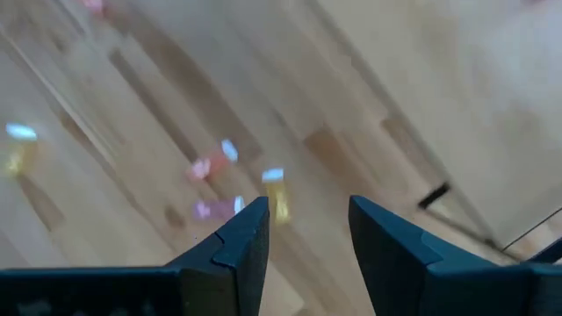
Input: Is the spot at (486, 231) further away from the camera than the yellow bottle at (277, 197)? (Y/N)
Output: N
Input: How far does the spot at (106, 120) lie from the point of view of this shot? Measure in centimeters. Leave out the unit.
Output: 37.1
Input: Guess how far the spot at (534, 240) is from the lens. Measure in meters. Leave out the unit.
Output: 0.373
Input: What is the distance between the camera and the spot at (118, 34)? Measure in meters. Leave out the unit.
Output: 0.366
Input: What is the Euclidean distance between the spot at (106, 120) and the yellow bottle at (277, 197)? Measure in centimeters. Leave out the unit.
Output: 24.6
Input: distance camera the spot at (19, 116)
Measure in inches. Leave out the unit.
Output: 14.7
